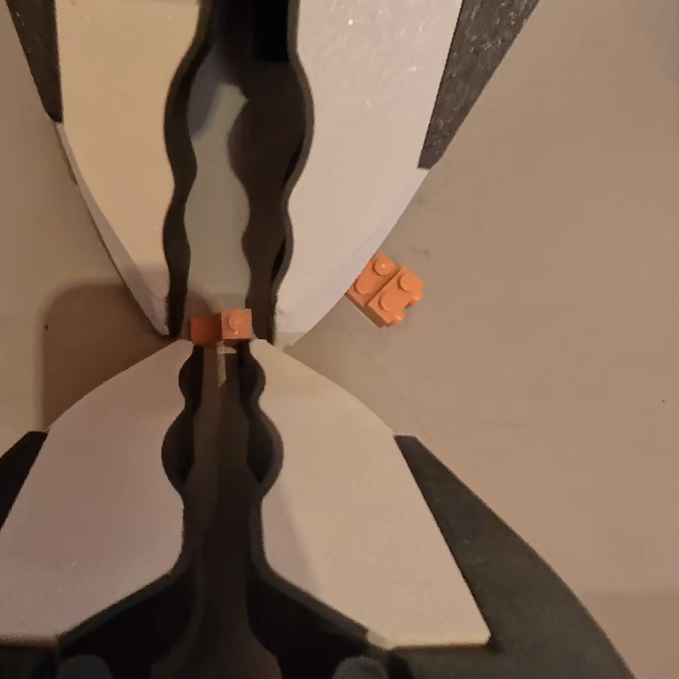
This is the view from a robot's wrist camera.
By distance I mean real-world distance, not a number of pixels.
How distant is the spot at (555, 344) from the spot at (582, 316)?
0.013 m
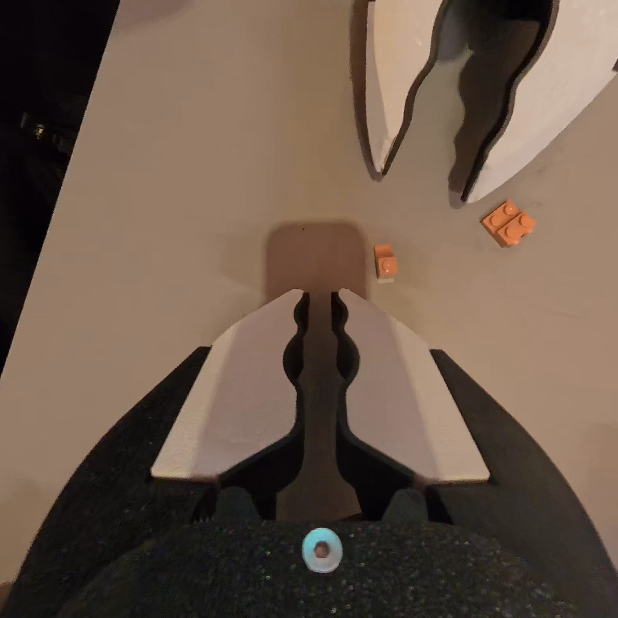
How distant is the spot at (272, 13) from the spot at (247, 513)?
0.217 m
